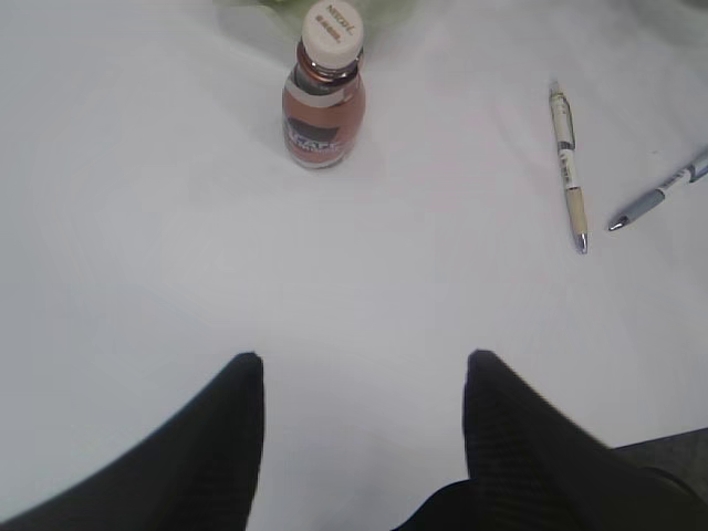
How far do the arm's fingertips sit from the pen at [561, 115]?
about 416 mm
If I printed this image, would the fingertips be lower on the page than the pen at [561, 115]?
yes
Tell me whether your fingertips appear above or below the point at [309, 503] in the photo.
above
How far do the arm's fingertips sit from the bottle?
about 239 mm
